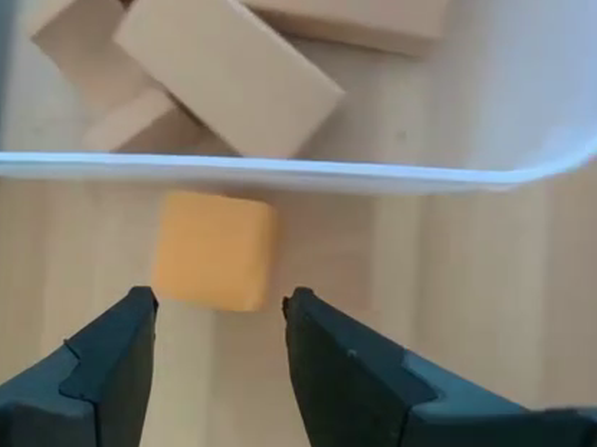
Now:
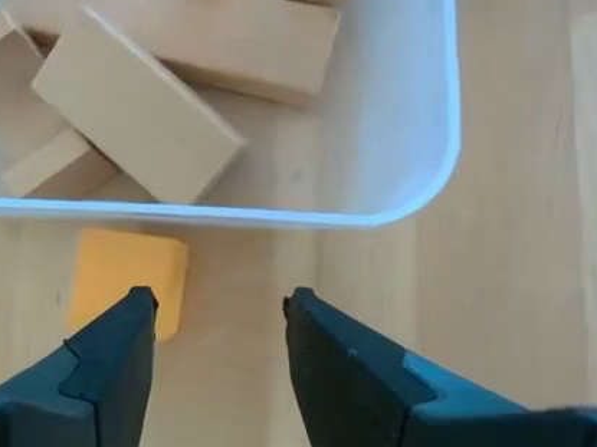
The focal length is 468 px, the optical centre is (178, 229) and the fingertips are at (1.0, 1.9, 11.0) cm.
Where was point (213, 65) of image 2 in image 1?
[309, 12]
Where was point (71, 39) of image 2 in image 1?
out of view
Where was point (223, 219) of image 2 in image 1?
[317, 175]
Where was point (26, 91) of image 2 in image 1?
[109, 46]
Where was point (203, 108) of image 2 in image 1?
[301, 57]
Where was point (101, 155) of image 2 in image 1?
[186, 113]
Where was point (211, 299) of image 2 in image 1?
[304, 269]
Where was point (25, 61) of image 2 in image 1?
[107, 15]
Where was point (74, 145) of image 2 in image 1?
[158, 103]
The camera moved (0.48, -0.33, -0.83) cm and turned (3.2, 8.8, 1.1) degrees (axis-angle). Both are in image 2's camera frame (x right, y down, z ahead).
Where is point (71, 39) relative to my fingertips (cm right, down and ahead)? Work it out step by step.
Match in image 1: out of view, so can't triangulate
Estimated depth ≈ 13.5 cm
Right of the camera = (x - centre x) · depth / focal length = (71 - 178) · 13.5 / 468 = -3.1 cm
Down from the camera = (y - centre y) · depth / focal length = (39 - 229) · 13.5 / 468 = -5.5 cm
From the fingertips = (right, down, depth) - fingertips = (-3.1, -5.5, 13.5) - (1.0, 1.9, 11.0) = (-4.1, -7.4, 2.5) cm
Between the fingers? no
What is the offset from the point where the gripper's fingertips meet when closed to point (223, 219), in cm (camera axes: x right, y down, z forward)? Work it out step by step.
Match in image 1: (317, 175)
Lens distortion: small
Without the rotation = (317, 175) rotated by (-3.2, -8.8, -1.1) degrees = (240, 201)
Disparity in y = 201 - 219 = -18 px
Pixels from centre = 201 - 229 = -28 px
Depth = (focal length · move down - pixels from centre · move ahead) / disparity = (468 · (-0.33) - (-28) · (-0.83)) / (-18) = (-154.44 - 23.24) / (-18) = -177.68 / (-18) = 9.9 cm
Right of the camera = (x - centre x) · depth / focal length = (223 - 178) · 9.9 / 468 = 1.0 cm
Down from the camera = (y - centre y) · depth / focal length = (219 - 229) · 9.9 / 468 = -0.2 cm
From the fingertips = (right, down, depth) - fingertips = (1.0, -0.2, 9.9) - (1.0, 1.9, 11.0) = (0.0, -2.1, -1.1) cm
Between the fingers? no
